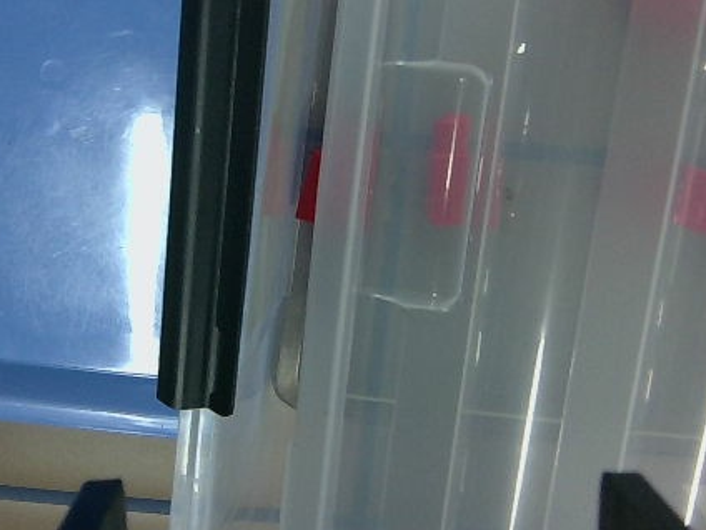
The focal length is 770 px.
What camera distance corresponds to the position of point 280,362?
0.452m

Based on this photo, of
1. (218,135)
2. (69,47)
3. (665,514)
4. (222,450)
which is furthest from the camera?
(69,47)

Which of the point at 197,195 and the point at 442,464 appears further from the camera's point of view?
the point at 442,464

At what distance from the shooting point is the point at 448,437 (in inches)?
18.49

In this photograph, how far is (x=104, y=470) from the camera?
46.7 cm

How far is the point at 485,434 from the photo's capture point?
470mm

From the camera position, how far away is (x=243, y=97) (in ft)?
0.794

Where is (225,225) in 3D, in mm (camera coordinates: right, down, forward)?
(-42, -13, 253)

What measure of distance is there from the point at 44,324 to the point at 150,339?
2.49 inches

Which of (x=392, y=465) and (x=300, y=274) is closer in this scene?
(x=300, y=274)

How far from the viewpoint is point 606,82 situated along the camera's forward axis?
424 mm

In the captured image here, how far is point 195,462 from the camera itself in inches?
10.99

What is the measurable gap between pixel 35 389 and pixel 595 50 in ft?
1.194

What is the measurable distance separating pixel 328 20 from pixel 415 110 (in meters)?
0.068

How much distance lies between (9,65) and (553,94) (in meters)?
0.299

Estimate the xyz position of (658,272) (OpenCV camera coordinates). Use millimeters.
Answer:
(172, 4, 450)

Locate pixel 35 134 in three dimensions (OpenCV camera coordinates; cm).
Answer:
(-17.7, -7.3, 41.7)

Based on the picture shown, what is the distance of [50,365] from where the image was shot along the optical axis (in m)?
0.450

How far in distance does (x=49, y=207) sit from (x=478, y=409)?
275 millimetres

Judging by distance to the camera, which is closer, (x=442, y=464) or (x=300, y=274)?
(x=300, y=274)

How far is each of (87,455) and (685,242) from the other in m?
0.369

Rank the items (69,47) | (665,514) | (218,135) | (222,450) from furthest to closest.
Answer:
(69,47) > (222,450) > (218,135) > (665,514)

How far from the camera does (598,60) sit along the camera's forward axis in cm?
42.0
